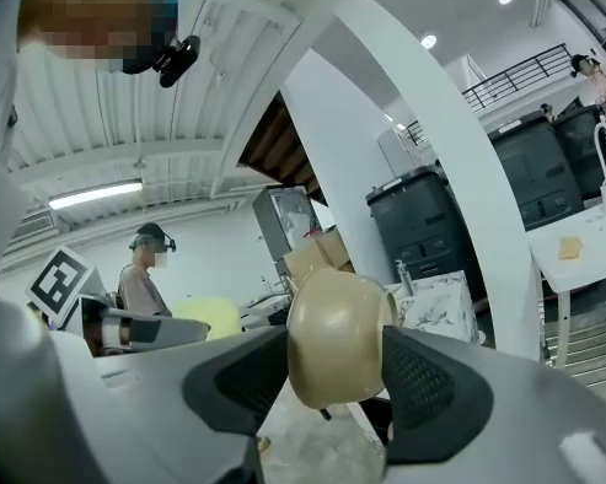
The spot at (397, 161) to the spot at (197, 134), how far?
A. 2.50 m
B. 4.66 m
-> A
Could you check which is nearer to the camera, the spot at (288, 132) or the spot at (349, 188)?
A. the spot at (349, 188)
B. the spot at (288, 132)
-> A
From where this photo was taken, how far away is the spot at (436, 375)?
A. 0.05 m
B. 0.08 m
-> A
